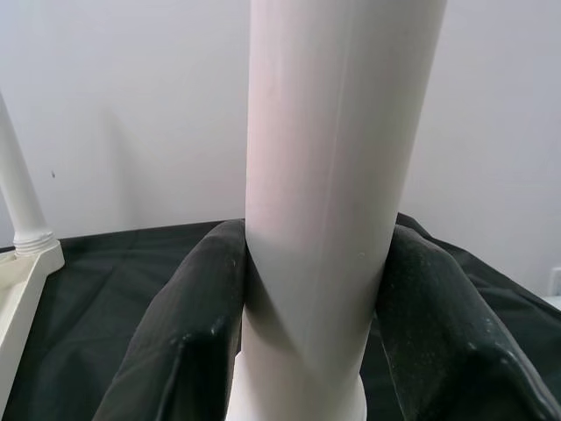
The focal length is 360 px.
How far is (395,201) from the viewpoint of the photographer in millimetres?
72

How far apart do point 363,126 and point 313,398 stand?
0.065 metres

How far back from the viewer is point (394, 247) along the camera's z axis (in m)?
0.078

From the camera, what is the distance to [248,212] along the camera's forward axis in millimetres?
77

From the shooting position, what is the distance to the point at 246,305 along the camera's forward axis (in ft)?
0.270

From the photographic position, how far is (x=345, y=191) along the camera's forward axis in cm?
6.5

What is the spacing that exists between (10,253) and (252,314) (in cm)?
51.9

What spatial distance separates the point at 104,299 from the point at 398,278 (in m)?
0.425

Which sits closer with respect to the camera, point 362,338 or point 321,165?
point 321,165

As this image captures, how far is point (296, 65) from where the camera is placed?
0.060 metres

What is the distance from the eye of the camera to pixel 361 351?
0.087 m

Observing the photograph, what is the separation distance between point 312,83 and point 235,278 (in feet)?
0.125

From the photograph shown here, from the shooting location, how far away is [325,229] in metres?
0.068

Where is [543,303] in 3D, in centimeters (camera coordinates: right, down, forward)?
(28.5, 10.8, 37.0)

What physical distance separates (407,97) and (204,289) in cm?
5.0

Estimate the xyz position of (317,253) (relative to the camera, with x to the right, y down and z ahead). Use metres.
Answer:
(0.008, 0.010, 0.070)

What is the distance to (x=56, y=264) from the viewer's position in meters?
0.478

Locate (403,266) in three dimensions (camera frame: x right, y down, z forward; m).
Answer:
(0.026, 0.013, 0.073)
